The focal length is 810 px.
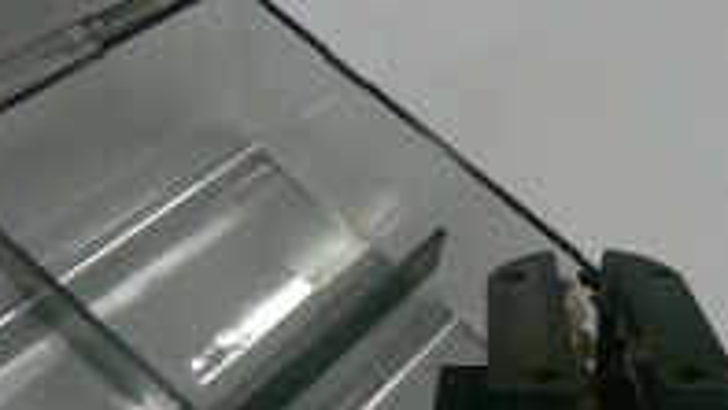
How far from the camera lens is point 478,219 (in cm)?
15.5

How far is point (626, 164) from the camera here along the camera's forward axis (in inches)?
8.46

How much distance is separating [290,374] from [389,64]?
98 millimetres

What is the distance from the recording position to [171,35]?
0.17 m

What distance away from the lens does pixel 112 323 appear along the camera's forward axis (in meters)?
0.17

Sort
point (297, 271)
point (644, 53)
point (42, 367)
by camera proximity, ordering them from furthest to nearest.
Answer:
point (644, 53) > point (297, 271) > point (42, 367)

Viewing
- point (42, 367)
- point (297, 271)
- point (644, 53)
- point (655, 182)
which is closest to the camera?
point (42, 367)

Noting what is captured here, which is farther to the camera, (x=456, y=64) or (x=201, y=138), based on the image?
(x=456, y=64)

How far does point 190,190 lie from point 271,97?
0.03 m

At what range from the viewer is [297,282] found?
183 mm

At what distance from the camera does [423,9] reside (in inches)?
9.38

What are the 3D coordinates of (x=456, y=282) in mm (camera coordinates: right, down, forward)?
(21, 17, 175)

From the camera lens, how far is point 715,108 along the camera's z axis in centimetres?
23.2

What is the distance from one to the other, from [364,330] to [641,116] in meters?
0.11

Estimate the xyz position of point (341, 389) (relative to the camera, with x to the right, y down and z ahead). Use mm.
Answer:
(-4, 39, 169)

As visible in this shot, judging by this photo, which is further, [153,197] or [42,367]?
[153,197]

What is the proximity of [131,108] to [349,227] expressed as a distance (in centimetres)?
5.3

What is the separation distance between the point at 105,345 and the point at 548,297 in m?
0.09

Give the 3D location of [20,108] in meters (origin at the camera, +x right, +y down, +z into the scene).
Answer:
(-0.063, -0.017, 0.168)

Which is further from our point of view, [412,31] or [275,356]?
[412,31]

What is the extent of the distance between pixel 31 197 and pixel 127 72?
0.03 meters

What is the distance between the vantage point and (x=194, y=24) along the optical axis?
0.569 ft

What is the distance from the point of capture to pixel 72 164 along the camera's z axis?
0.616ft
